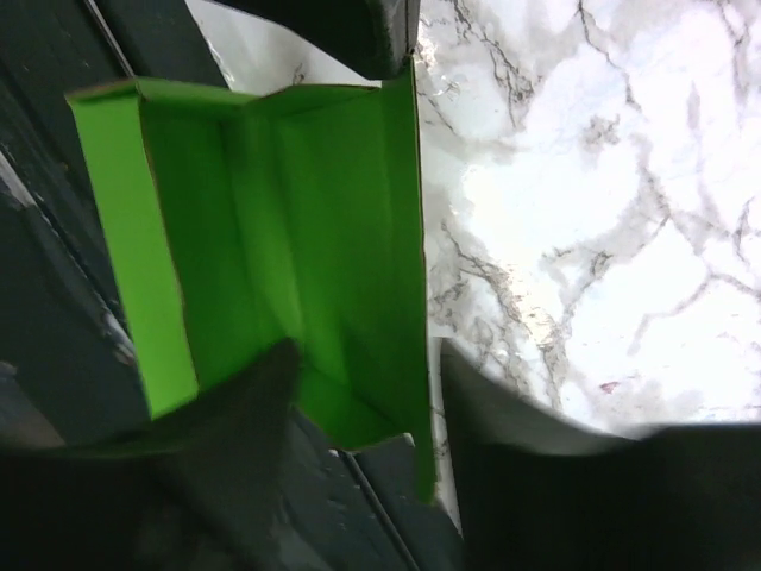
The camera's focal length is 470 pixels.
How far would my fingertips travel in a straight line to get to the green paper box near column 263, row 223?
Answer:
76 millimeters, roughly.
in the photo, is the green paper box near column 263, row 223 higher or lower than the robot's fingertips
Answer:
In the photo, the green paper box near column 263, row 223 appears higher than the robot's fingertips.
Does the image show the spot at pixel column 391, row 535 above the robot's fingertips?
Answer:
No.
